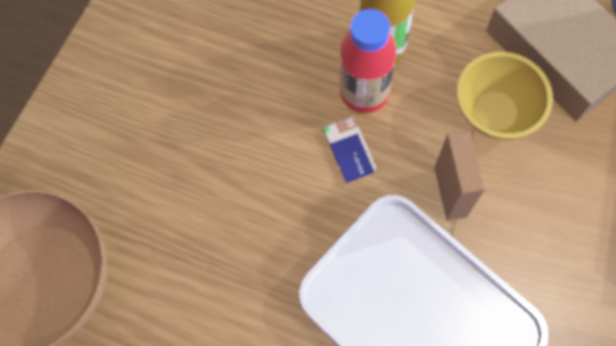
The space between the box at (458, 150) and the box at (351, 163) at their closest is 5 cm.
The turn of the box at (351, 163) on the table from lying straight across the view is 69°.
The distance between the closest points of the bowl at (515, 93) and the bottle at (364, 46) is 6 cm.
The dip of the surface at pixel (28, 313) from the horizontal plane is 0°.
